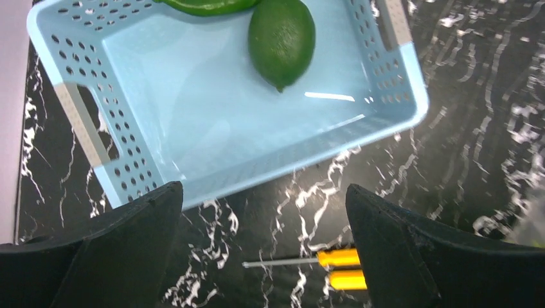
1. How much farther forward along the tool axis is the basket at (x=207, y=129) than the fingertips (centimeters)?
About 14.8 cm, forward only.
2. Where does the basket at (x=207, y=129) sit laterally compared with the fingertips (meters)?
About 0.067 m left, I think.
